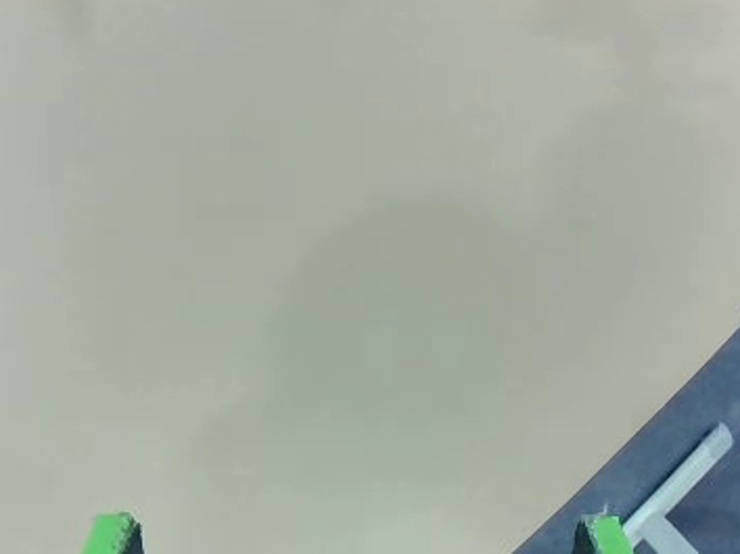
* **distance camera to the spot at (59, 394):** 29.8 cm.
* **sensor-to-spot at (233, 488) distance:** 32.3 cm.
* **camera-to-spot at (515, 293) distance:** 32.6 cm.
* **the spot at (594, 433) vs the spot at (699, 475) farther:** The spot at (699, 475).
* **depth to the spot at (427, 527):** 34.7 cm.
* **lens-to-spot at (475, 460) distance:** 34.3 cm.
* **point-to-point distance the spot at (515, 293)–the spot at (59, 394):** 19.9 cm.
